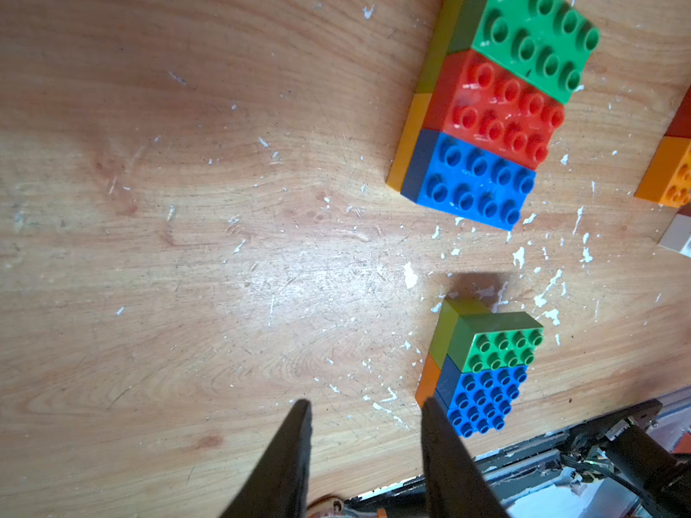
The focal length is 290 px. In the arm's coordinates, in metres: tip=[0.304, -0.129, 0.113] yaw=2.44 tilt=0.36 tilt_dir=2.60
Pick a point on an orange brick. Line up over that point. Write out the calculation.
Orange brick: at (673, 174)
Spot straight below the gripper: (309, 274)
Offset right in the image ≈ 0.285 m
Offset up in the image ≈ 0.043 m
Image right, in the arm's axes = (cos(yaw), sin(yaw)) = (cos(2.44), sin(2.44)) = (-0.764, 0.645)
Image up, in the arm's axes = (-sin(yaw), cos(yaw)) = (-0.645, -0.764)
Move = offset right * image right + offset up * image up = 0.285 * (-0.764, 0.645) + 0.043 * (-0.645, -0.764) = (-0.245, 0.151) m
Target = tip + move = (0.304, -0.129) + (-0.245, 0.151) = (0.059, 0.022) m
Length of the move = sqrt((-0.245)^2 + 0.151^2) = 0.288 m
Already lined up (within 0.02 m)? 0.288 >= 0.02, so no
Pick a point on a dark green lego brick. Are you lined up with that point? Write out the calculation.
Dark green lego brick: at (496, 341)
Spot straight below the gripper: (309, 274)
Offset right in the image ≈ 0.116 m
Offset up in the image ≈ -0.049 m
Image right, in the arm's axes = (cos(yaw), sin(yaw)) = (cos(2.44), sin(2.44)) = (-0.764, 0.645)
Image up, in the arm's axes = (-sin(yaw), cos(yaw)) = (-0.645, -0.764)
Move = offset right * image right + offset up * image up = 0.116 * (-0.764, 0.645) + (-0.049) * (-0.645, -0.764) = (-0.057, 0.112) m
Target = tip + move = (0.304, -0.129) + (-0.057, 0.112) = (0.247, -0.017) m
Length of the move = sqrt((-0.057)^2 + 0.112^2) = 0.126 m
Lined up (within 0.02 m)? 0.126 >= 0.02, so no
